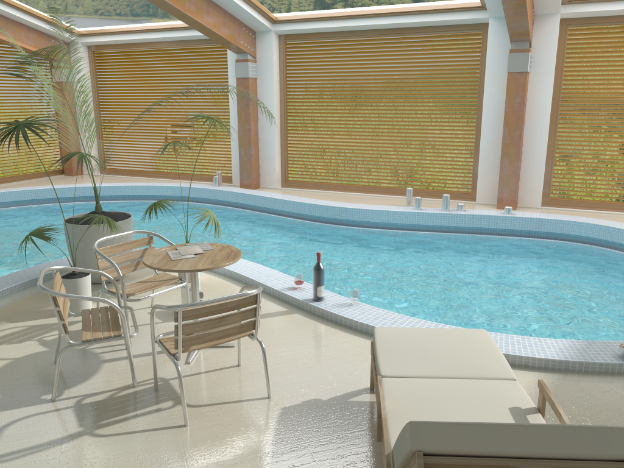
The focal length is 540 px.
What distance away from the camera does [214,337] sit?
3209mm

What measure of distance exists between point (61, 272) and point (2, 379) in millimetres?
2251

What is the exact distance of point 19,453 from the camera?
2.87 m

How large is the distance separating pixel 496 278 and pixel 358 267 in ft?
5.45

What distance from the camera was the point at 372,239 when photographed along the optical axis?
817cm

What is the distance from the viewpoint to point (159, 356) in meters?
3.94

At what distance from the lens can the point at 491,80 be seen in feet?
29.2

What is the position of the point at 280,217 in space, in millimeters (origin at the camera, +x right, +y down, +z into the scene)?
(-573, -300, 9681)

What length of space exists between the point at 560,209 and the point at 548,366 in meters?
5.88

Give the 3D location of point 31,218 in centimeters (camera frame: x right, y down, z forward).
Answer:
(-501, -28, 966)

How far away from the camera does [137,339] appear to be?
4.22 metres

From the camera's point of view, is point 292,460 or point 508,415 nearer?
point 508,415

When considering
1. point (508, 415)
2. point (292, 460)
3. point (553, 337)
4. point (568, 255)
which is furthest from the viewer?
point (568, 255)

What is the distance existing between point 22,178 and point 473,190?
9.85 m

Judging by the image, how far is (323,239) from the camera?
8.14 m

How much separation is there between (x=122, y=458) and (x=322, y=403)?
118 centimetres

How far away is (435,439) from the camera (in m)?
1.63

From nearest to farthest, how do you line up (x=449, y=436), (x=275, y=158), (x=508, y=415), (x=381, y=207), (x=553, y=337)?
1. (x=449, y=436)
2. (x=508, y=415)
3. (x=553, y=337)
4. (x=381, y=207)
5. (x=275, y=158)

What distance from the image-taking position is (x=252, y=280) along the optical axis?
5.35 meters

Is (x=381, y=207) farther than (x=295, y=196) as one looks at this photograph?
No

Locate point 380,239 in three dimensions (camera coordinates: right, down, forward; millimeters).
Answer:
(1031, 87, 8129)

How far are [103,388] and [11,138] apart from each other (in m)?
2.00

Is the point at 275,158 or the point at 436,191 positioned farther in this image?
the point at 275,158
